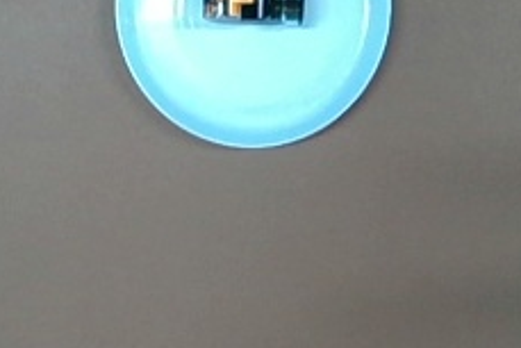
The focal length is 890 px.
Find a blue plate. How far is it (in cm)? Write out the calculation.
Location: (244, 85)
Endpoints: (117, 5), (390, 5)
Size in pixels = 390 - 117 = 273 px
Physical size ≈ 18.4 cm
Depth = focal length * physical size / size in pixels = 890 * 18.4 / 273 = 60.0 cm
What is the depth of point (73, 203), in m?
0.64
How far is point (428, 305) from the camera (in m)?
0.65
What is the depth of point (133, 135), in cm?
63.0
